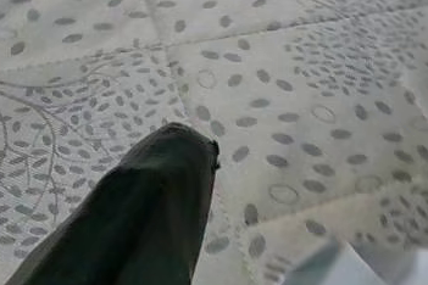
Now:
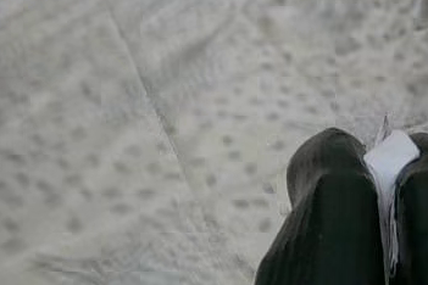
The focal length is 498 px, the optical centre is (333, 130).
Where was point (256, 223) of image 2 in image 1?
[226, 77]
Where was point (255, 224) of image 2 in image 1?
[224, 78]
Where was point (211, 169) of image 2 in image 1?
[181, 15]
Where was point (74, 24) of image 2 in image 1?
out of view
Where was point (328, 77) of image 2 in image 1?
out of view
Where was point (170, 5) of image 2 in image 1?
out of view
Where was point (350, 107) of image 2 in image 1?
out of view
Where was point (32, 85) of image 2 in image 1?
out of view
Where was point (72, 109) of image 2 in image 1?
out of view
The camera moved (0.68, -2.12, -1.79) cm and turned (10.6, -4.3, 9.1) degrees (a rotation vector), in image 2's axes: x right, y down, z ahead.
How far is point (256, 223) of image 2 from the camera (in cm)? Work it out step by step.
Same point in image 1: (226, 77)
Lens distortion: small
With the camera's turn undone = (226, 77) rotated by (-10.6, 4.3, -9.1) degrees = (265, 184)
Disparity in y = 184 - 223 = -39 px
Pixels from centre = 184 - 130 = 54 px
Depth = (focal length * move down - pixels from centre * move ahead) / disparity = (498 * (-2.12) - 54 * (-1.79)) / (-39) = (-1055.76 - (-96.66)) / (-39) = -959.1 / (-39) = 24.6 cm
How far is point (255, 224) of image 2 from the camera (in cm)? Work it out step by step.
Same point in image 1: (224, 78)
Lens distortion: small
With the camera's turn undone = (224, 78) rotated by (-10.6, 4.3, -9.1) degrees = (263, 185)
Disparity in y = 185 - 224 = -39 px
Pixels from centre = 185 - 130 = 55 px
Depth = (focal length * move down - pixels from centre * move ahead) / disparity = (498 * (-2.12) - 55 * (-1.79)) / (-39) = (-1055.76 - (-98.45)) / (-39) = -957.31 / (-39) = 24.5 cm
